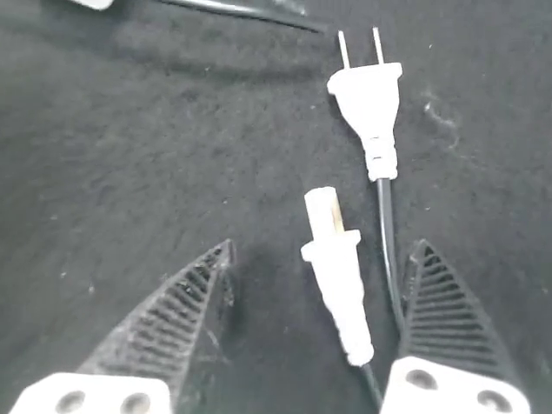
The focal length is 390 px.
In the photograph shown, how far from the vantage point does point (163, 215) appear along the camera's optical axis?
0.133 metres

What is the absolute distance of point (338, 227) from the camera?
12.9 cm

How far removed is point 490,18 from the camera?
6.22 inches

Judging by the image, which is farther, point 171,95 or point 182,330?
point 171,95

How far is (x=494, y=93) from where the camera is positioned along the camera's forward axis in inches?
5.99

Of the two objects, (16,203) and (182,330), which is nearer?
(182,330)

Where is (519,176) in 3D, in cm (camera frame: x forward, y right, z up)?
(14.7, 9.0, 1.1)

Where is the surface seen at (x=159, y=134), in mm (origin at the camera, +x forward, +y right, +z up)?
(138, -41, 25)

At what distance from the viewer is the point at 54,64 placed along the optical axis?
13.8 centimetres

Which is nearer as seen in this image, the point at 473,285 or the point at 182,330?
the point at 182,330

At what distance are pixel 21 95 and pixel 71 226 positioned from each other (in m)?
0.050

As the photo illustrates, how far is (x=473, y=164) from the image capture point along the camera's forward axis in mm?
146

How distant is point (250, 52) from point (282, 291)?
0.287 feet

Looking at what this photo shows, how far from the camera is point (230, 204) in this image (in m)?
0.136

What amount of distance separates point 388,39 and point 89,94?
112mm

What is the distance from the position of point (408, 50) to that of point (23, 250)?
0.154 meters

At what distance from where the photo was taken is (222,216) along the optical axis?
0.443 ft

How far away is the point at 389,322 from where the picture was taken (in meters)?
0.134

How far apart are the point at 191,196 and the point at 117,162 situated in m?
0.028

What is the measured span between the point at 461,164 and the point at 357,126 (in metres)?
0.041

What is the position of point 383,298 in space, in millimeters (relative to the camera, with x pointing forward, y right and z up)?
(135, 36, -31)
